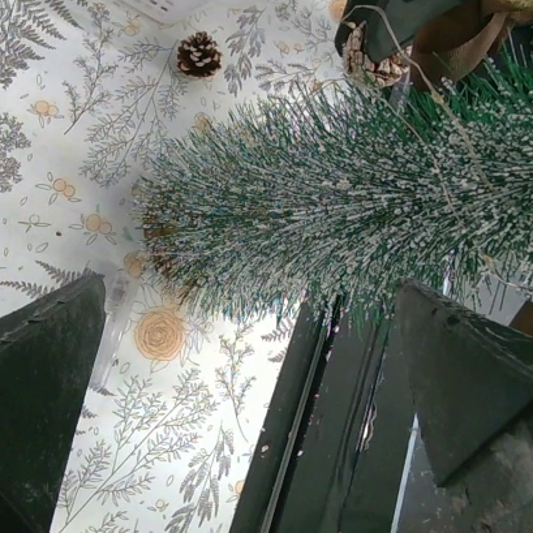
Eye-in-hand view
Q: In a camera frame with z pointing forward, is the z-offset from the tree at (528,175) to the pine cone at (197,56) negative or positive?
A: Positive.
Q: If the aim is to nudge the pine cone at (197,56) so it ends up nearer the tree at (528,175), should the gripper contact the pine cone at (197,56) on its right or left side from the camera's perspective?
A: Left.
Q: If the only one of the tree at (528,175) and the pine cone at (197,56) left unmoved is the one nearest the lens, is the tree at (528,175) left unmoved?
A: Yes.
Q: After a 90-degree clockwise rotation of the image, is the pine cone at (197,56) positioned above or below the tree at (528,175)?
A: Above.
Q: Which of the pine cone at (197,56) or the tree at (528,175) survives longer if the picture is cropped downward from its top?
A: The tree.
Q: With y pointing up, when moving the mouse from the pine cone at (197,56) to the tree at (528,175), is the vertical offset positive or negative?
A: Negative.
